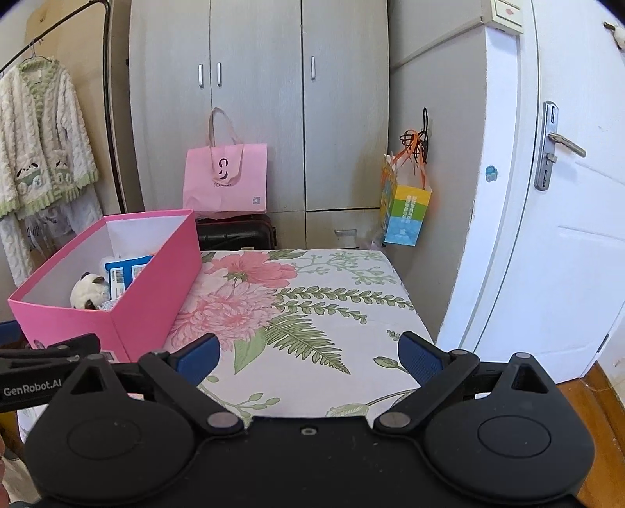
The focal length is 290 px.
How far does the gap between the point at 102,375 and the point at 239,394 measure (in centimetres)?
24.8

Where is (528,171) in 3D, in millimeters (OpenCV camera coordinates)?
(510, -232, 503)

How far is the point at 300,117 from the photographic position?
102.5cm

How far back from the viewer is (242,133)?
40.43 inches

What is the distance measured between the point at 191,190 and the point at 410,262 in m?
0.842

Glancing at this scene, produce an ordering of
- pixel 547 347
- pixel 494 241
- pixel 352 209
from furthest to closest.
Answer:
pixel 352 209 → pixel 547 347 → pixel 494 241

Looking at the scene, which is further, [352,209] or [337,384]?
[352,209]

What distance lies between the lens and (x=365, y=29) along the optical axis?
0.843 metres

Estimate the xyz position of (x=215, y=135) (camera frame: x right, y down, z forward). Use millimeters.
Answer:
(-366, -537, 1016)

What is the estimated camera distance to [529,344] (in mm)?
757

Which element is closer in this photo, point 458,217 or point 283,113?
point 458,217

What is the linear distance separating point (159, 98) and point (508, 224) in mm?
1262

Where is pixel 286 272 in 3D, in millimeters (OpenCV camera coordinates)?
(-38, 1, 509)

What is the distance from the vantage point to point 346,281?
487 mm

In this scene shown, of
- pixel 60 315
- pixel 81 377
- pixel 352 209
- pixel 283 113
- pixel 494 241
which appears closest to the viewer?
pixel 81 377

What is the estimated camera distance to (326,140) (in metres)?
1.084

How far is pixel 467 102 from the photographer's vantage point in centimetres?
52.3

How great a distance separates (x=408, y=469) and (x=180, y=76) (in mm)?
1261

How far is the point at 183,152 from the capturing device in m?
1.031

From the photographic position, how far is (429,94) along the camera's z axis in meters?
0.715

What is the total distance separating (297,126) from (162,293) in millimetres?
926

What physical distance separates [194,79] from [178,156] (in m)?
0.324
